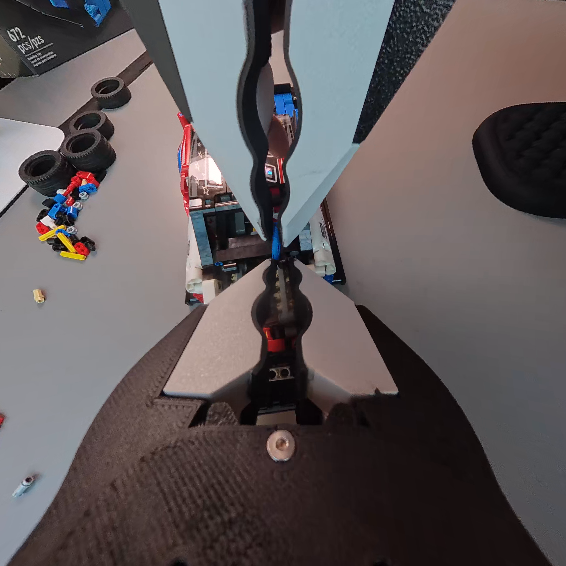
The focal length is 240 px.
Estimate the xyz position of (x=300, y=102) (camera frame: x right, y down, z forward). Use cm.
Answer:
(0.6, -5.7, 7.5)

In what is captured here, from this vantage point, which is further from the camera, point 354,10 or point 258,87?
point 258,87

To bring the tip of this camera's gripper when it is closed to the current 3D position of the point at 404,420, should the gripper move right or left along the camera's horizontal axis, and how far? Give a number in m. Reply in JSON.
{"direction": "right", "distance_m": 0.030}

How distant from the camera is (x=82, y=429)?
16.1 cm

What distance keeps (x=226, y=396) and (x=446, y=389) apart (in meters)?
0.060

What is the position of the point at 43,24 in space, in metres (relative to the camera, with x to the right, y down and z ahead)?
(-0.320, -0.346, 0.317)

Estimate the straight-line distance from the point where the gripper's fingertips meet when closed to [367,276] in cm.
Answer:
8.0

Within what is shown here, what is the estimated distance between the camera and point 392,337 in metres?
0.082

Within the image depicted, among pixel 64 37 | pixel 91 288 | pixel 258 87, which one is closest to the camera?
pixel 258 87

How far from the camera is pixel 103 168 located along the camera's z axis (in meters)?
0.257

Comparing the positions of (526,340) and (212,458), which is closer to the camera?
(212,458)

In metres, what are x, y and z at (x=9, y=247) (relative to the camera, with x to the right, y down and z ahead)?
(-0.259, -0.033, 0.225)

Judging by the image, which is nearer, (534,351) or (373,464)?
(373,464)

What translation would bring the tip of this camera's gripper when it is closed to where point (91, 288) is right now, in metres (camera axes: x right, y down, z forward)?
(-0.164, 0.019, 0.051)

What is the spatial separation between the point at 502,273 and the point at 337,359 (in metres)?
0.194

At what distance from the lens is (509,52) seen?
0.962 feet

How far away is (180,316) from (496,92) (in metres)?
0.410

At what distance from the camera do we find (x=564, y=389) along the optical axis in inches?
6.03

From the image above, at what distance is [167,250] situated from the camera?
21.4 centimetres

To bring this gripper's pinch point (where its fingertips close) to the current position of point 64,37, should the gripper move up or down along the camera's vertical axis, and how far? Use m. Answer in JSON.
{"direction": "up", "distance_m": 0.334}

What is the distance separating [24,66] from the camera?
33.3 centimetres

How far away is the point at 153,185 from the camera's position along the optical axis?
0.808 feet

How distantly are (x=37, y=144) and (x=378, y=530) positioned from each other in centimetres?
43.4

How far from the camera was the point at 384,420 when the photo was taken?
5.8 centimetres

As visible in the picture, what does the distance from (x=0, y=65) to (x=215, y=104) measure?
511 millimetres

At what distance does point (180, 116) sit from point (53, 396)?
0.229 m

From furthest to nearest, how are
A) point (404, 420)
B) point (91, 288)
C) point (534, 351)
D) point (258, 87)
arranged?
point (91, 288) → point (534, 351) → point (258, 87) → point (404, 420)
